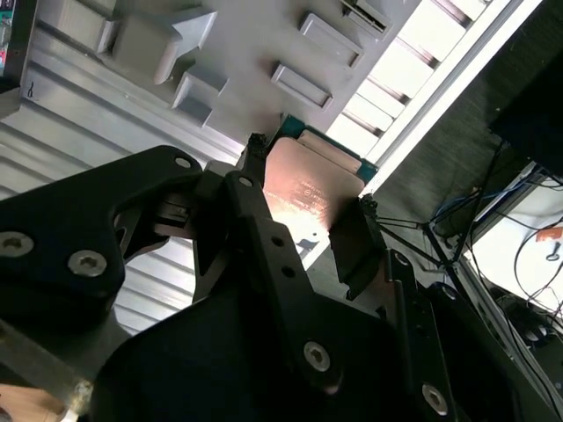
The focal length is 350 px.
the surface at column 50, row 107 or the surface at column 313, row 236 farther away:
the surface at column 50, row 107
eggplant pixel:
not in view
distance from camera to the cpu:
5.6 inches
